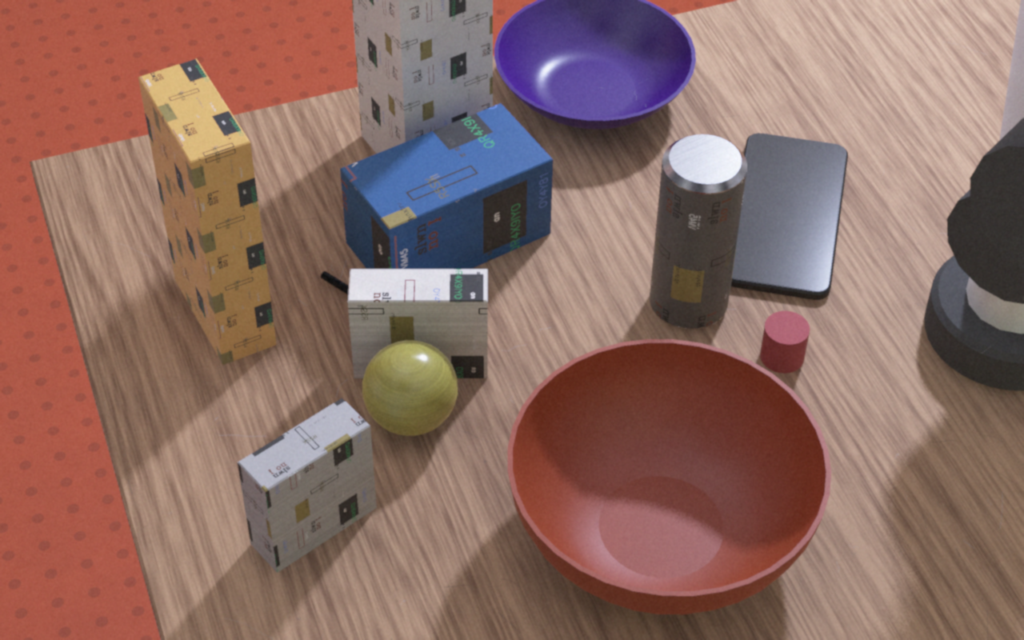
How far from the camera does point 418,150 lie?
1254 millimetres

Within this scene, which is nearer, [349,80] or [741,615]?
[741,615]

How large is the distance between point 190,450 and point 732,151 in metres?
0.389

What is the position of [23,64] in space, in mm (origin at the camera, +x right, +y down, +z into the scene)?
(-689, -360, 2628)

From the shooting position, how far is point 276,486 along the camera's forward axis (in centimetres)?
105.6

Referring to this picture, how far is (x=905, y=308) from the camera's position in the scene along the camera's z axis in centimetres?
126.0

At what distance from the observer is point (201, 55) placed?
8.674 feet

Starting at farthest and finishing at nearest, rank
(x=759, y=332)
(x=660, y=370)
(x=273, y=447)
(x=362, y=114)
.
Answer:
(x=362, y=114), (x=759, y=332), (x=660, y=370), (x=273, y=447)

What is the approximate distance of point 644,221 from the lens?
131.4 centimetres

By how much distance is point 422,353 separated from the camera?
45.36 inches

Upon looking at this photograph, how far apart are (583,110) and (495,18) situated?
135.1cm

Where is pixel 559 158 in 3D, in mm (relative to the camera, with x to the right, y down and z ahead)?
(35, -117, 1356)

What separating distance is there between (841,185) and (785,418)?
26.2cm

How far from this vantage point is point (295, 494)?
107.4cm

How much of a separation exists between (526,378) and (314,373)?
0.453 ft

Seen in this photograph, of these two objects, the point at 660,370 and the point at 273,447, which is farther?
the point at 660,370

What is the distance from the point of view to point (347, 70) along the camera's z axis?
2.624m
